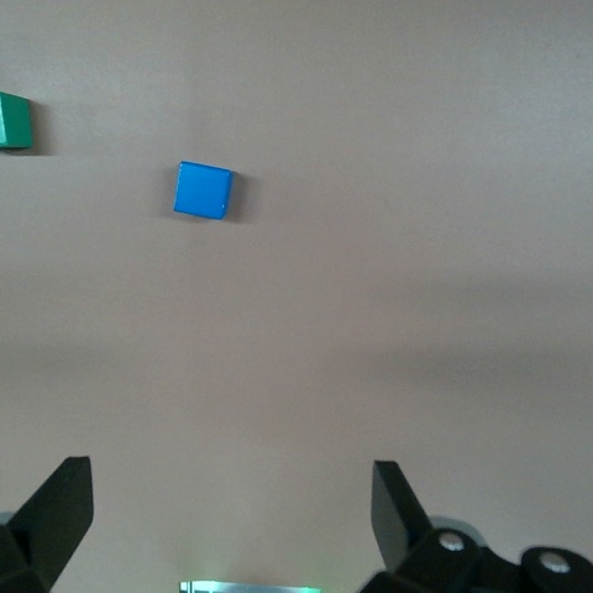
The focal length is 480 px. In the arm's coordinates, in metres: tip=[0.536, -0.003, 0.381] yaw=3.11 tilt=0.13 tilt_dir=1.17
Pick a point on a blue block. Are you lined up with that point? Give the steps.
Blue block: pixel (204, 185)
Where the gripper would land: (271, 272)
Gap right in the picture ≈ -0.062 m
Gap up in the picture ≈ 0.095 m
Picture right, in the arm's axes = (cos(yaw), sin(yaw)) = (cos(3.11), sin(3.11)) = (-1.000, 0.032)
Picture up, in the arm's axes = (-sin(yaw), cos(yaw)) = (-0.032, -1.000)
Move = gap right × picture right + gap up × picture up = -0.062 × (-1.000, 0.032) + 0.095 × (-0.032, -1.000) = (0.059, -0.097) m
Target = tip + move = (0.536, -0.003) + (0.059, -0.097) = (0.595, -0.100) m
Length of the move = √(0.059² + (-0.097)²) = 0.114 m
Lined up (within 0.02 m)? 0.114 ≥ 0.02, so no
